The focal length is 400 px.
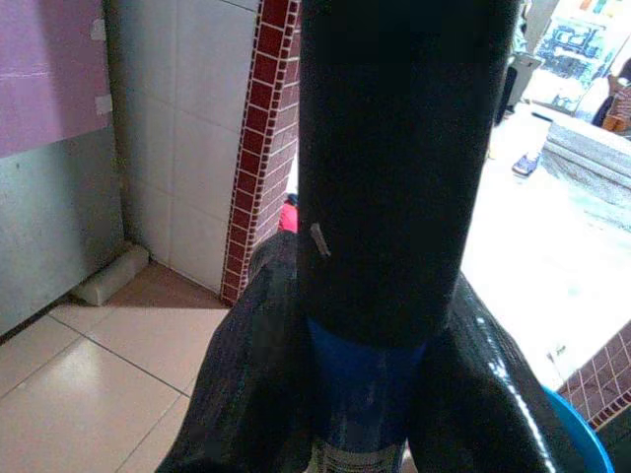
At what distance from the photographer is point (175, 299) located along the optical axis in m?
1.089

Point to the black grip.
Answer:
(393,148)

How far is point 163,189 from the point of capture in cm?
104.2

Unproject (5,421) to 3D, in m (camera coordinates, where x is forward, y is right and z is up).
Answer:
(0.779, -0.615, -0.370)

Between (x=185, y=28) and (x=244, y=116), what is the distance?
0.211m

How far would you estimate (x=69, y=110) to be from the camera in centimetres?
75.5

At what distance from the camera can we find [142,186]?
1.068 metres

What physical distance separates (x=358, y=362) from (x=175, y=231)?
1110 millimetres

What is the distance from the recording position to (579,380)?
38.89 inches

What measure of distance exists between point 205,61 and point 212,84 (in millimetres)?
45

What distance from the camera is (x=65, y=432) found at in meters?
0.788

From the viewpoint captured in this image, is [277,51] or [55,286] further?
[55,286]

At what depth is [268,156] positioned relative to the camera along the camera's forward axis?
85.8 centimetres

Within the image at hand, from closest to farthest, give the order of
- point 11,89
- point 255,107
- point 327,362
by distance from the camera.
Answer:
point 327,362 → point 11,89 → point 255,107

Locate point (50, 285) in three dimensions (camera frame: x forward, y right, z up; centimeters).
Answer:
(87.8, -59.7, -11.8)

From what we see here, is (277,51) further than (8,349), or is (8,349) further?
(8,349)

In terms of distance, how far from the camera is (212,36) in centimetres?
79.3

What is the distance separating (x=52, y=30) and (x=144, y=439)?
0.782 m
